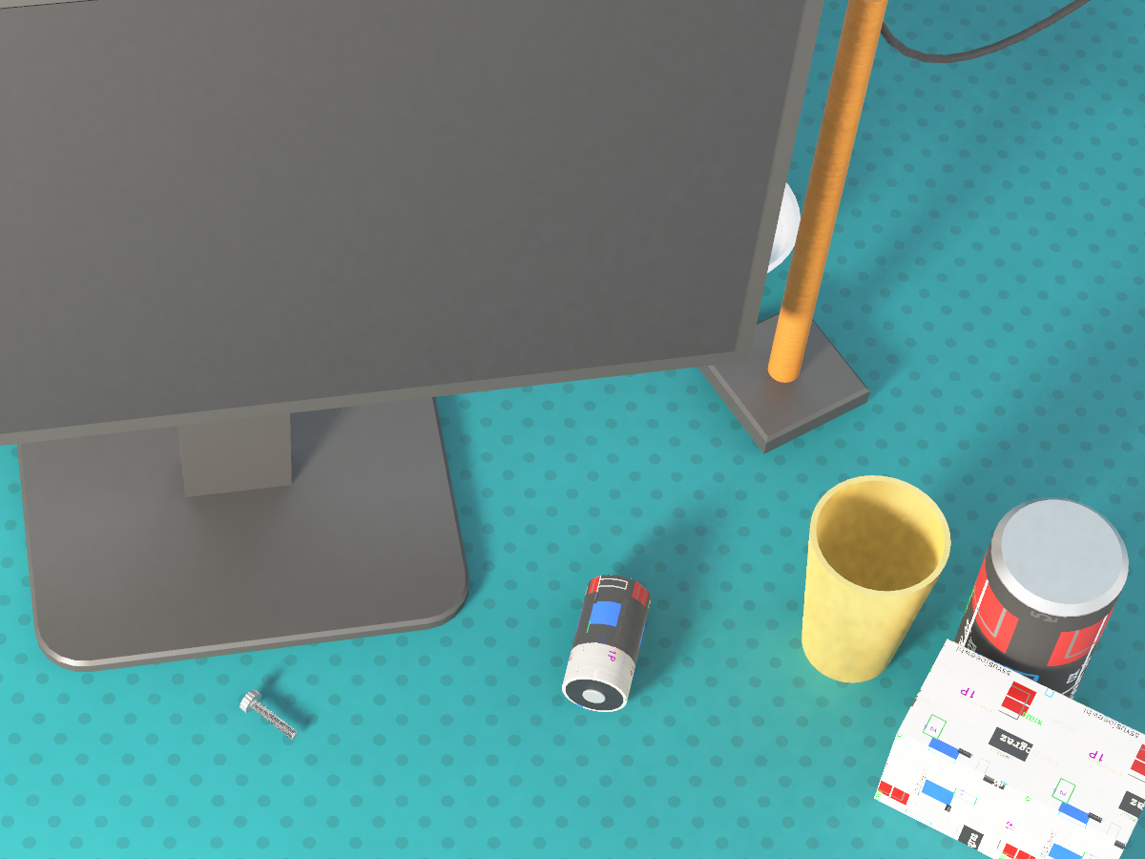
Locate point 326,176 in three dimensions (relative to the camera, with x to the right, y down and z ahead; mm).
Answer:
(-108, -112, 1261)

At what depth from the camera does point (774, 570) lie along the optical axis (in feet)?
4.882

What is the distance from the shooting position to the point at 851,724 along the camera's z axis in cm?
144.1

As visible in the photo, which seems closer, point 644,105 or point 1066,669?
point 644,105

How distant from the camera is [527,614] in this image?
1464mm

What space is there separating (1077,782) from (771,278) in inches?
14.58

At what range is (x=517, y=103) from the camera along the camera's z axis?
1.244 meters

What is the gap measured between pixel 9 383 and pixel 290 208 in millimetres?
174

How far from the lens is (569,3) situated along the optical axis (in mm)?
1195

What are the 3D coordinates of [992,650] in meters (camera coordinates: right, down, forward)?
(0.205, 0.108, 1.396)

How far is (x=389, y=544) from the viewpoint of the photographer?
1.469m

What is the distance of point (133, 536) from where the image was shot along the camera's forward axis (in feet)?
4.794

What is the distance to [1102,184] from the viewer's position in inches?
64.82

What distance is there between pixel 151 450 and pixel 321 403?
0.417 feet

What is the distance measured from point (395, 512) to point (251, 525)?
74mm

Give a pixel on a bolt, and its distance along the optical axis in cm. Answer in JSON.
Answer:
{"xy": [268, 715], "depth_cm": 141.3}

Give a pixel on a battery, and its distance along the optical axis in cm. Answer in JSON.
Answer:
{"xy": [606, 643], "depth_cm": 141.9}

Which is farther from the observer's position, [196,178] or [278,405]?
[278,405]

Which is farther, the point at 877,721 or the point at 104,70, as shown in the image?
the point at 877,721
